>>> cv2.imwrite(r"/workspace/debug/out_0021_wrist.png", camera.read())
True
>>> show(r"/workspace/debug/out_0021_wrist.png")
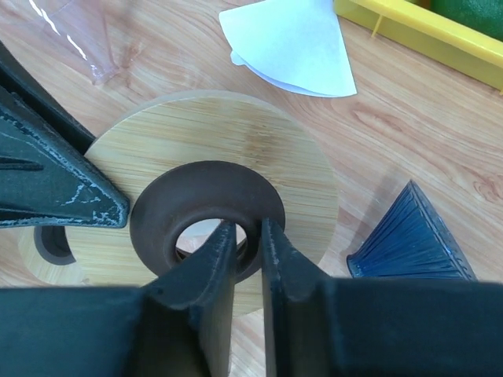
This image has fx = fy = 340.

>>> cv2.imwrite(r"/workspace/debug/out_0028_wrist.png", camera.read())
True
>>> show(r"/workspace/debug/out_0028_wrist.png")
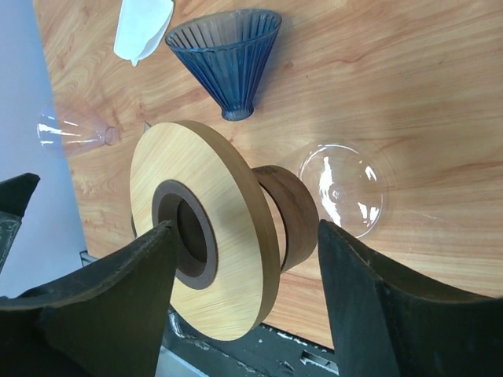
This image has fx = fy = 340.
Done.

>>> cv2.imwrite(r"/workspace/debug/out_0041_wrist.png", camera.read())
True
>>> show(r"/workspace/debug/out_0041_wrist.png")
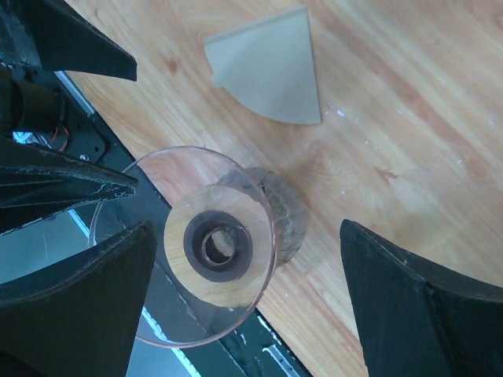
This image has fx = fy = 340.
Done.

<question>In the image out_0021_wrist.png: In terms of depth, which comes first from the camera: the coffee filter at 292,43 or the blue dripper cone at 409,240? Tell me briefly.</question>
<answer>Going with the blue dripper cone.</answer>
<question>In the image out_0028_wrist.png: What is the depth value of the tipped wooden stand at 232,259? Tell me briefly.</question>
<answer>153 mm, roughly.</answer>
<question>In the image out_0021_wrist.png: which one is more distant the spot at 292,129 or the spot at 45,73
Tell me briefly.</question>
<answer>The spot at 45,73.</answer>
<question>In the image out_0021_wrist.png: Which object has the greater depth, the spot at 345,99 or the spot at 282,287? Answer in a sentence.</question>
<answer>The spot at 345,99 is deeper.</answer>
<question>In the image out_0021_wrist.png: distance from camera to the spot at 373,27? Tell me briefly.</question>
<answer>320 mm, roughly.</answer>
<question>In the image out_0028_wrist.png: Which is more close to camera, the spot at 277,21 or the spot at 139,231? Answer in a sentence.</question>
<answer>The closer one is the spot at 139,231.</answer>
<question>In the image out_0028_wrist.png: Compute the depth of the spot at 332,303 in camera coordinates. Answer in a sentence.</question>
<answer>I'd estimate 120 mm.</answer>
